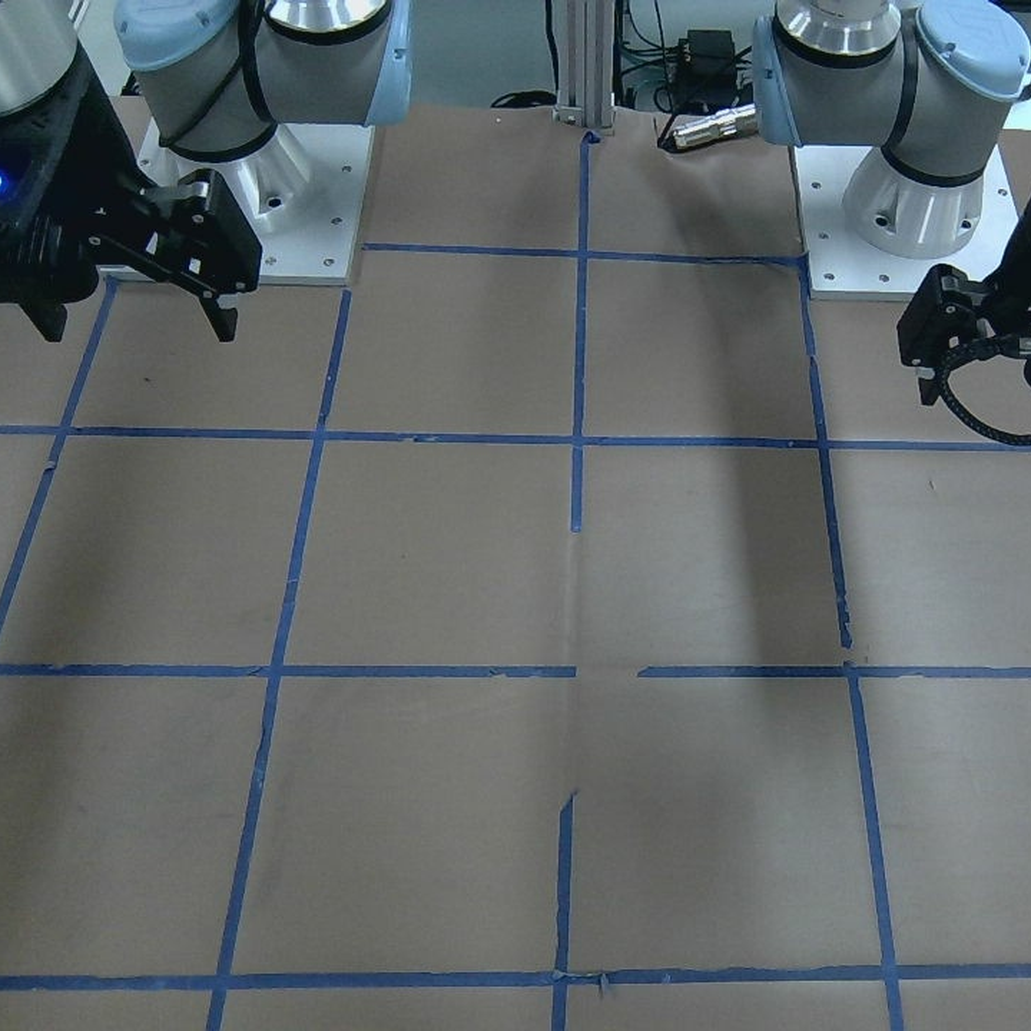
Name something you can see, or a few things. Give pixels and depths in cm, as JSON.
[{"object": "aluminium frame post", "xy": [584, 76], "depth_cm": 113.7}]
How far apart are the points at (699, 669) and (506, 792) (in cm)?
19.1
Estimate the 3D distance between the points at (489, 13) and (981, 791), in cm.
218.7
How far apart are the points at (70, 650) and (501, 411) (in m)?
0.43
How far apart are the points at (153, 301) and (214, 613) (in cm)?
38.0
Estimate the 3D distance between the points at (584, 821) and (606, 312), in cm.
52.5
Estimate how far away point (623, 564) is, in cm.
90.7
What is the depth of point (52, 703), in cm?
82.2
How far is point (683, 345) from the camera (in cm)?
103.6
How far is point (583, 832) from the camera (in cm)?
78.7
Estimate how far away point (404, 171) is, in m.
1.15
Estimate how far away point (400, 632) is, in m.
0.86
